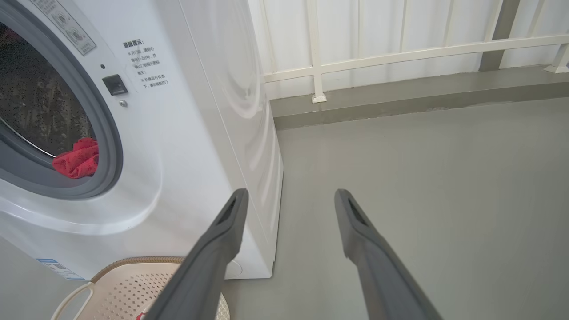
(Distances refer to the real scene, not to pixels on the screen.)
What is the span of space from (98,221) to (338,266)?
1.632 ft

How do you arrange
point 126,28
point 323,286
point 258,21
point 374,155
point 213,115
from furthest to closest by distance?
point 258,21 > point 374,155 > point 323,286 > point 213,115 > point 126,28

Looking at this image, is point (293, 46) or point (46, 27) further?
point (293, 46)

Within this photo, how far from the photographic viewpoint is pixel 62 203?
389 mm

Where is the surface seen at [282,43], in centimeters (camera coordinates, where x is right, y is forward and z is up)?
(-0.4, 96.6, 51.8)

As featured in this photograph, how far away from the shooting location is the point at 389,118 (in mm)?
930

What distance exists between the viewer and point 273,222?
0.530 metres

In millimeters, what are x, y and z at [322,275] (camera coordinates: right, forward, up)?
(86, 474, -254)

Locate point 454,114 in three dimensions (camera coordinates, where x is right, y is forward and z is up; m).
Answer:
(0.695, 0.862, 0.180)

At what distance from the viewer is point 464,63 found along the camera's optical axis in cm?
102.7

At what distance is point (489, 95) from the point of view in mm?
864

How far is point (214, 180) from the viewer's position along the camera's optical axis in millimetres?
301

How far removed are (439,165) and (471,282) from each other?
36.0cm

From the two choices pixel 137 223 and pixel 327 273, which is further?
pixel 327 273

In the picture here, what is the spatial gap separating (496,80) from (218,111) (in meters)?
1.225

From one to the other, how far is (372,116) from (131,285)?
3.270ft

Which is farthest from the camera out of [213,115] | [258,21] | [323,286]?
[258,21]

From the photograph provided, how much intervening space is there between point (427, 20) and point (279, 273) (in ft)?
3.686

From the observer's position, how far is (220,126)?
11.53 inches

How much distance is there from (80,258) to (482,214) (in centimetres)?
93.9

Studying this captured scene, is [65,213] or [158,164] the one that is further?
[65,213]

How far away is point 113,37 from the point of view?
0.663 feet

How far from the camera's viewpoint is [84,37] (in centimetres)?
21.9
